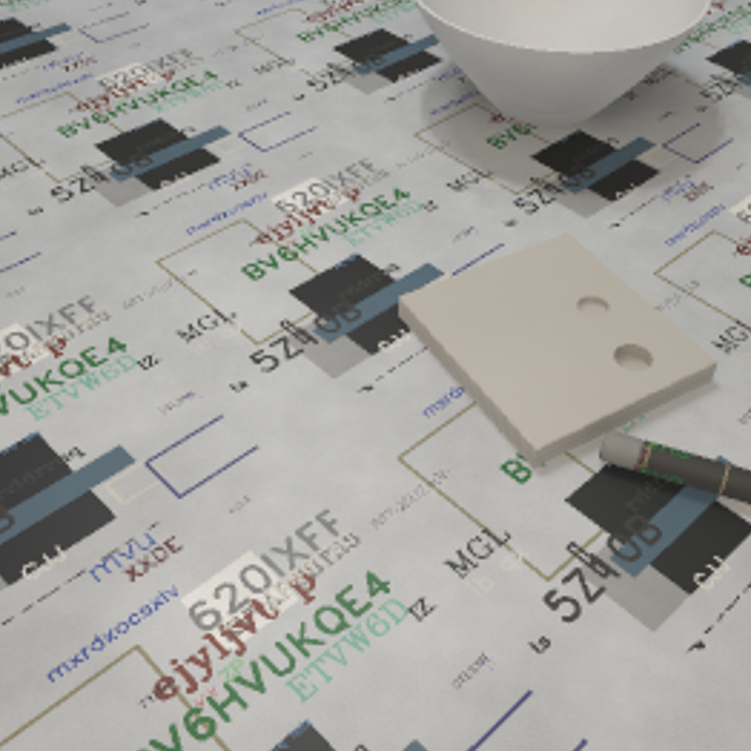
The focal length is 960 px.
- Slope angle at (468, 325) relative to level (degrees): 0
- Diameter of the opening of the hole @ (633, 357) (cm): 1.5
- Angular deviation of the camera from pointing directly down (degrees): 45
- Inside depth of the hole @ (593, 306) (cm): 0.3
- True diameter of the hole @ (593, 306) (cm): 1.3
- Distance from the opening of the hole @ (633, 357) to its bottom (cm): 0.6
